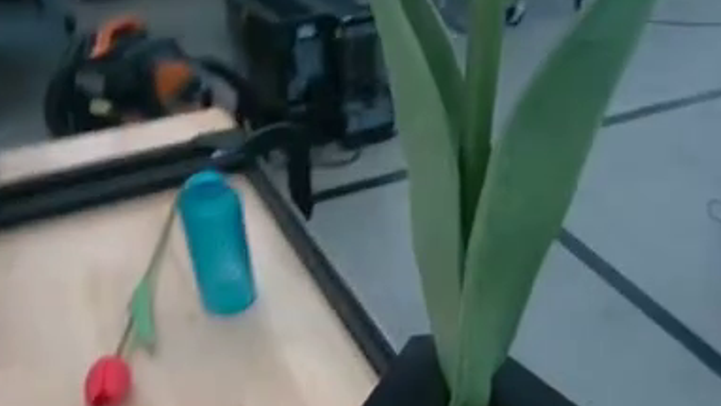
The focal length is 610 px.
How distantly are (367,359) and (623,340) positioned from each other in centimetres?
136.5

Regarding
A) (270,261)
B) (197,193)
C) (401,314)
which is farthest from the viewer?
(401,314)

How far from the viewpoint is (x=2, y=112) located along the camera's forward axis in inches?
115.85

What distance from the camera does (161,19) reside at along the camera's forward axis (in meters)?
3.88

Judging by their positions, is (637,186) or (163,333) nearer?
(163,333)

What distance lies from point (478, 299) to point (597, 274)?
1994 millimetres

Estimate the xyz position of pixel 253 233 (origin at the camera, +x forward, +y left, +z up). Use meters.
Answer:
(0.720, 0.123, -0.037)

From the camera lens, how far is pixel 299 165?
819 mm

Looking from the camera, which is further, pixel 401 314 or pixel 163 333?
pixel 401 314

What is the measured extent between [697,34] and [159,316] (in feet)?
13.27

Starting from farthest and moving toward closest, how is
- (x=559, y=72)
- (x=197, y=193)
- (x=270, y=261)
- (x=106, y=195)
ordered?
(x=106, y=195)
(x=270, y=261)
(x=197, y=193)
(x=559, y=72)

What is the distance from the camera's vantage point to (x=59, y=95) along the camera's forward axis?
1.96 meters

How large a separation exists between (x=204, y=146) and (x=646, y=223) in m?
1.78

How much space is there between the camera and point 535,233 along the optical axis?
0.08 m

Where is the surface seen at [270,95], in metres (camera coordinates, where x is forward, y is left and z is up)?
(2.447, 0.342, 0.411)

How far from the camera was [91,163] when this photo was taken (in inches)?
33.55

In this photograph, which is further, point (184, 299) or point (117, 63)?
point (117, 63)

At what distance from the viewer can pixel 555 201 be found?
3.11 inches

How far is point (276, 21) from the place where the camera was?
7.749 ft

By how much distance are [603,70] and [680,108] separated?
3.26 meters

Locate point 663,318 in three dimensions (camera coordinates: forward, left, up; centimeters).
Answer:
(173.4, -90.2, -34.1)

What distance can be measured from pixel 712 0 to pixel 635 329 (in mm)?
3508

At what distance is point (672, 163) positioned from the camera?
97.67 inches
